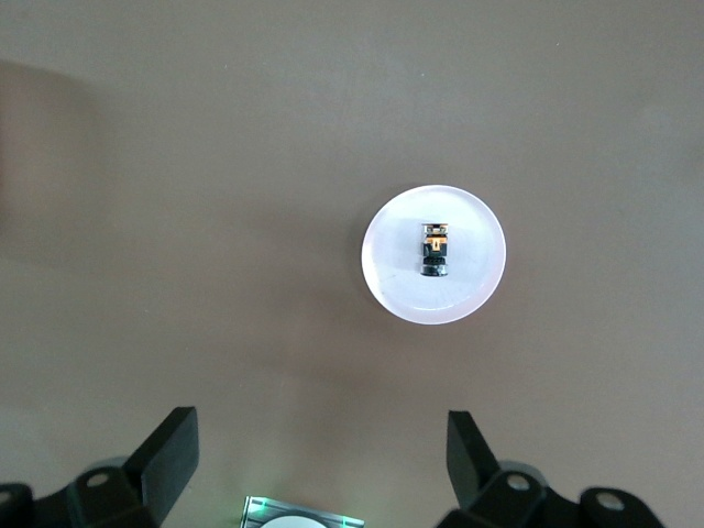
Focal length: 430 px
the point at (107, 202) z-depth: 57 cm
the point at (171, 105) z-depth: 54 cm
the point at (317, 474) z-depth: 67 cm
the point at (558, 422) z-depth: 62 cm
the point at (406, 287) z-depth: 58 cm
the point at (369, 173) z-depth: 55 cm
